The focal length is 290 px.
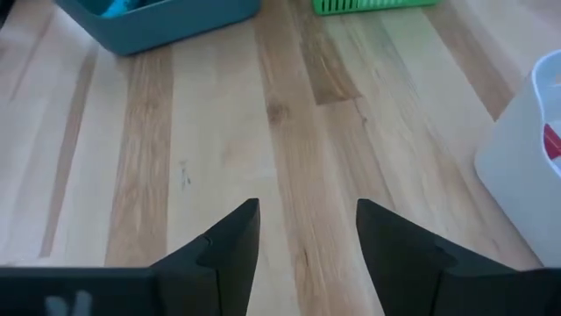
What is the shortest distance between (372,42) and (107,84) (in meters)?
0.269

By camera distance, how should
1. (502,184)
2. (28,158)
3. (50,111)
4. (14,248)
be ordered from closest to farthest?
(502,184)
(14,248)
(28,158)
(50,111)

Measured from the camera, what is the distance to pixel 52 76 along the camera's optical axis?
0.302 m

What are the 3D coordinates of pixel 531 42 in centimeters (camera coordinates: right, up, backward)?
(22.3, 10.4, -25.1)

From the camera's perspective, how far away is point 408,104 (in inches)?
9.25

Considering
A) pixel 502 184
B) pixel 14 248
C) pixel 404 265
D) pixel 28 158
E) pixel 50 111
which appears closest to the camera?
pixel 404 265

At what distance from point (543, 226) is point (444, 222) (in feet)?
0.160

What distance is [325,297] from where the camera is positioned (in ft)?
0.571

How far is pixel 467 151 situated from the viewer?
209mm

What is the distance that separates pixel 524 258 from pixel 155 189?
10.08 inches

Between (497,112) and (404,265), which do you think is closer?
(404,265)

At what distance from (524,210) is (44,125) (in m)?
0.392

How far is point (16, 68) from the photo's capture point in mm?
315

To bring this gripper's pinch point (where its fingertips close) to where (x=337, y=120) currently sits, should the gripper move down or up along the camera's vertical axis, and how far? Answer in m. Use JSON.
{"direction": "up", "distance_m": 0.051}

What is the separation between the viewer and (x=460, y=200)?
0.192 m

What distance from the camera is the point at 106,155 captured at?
0.245m

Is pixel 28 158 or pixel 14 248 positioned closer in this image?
pixel 14 248

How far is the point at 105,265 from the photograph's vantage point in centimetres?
19.9

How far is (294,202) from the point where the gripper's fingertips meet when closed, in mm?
97

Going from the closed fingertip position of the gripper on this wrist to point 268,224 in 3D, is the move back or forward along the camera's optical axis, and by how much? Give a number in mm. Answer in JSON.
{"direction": "forward", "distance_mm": 91}

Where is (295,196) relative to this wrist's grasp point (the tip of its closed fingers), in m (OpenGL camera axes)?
(0.000, -0.008, -0.098)

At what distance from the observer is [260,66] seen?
27.5 centimetres

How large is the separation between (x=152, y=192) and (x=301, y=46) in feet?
0.632

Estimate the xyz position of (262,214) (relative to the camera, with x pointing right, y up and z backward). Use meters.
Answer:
(-0.014, -0.040, -0.204)

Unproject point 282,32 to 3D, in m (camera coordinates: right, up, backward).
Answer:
(0.001, 0.133, -0.295)

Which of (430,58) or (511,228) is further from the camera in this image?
(430,58)

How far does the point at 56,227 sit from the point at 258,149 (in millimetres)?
167
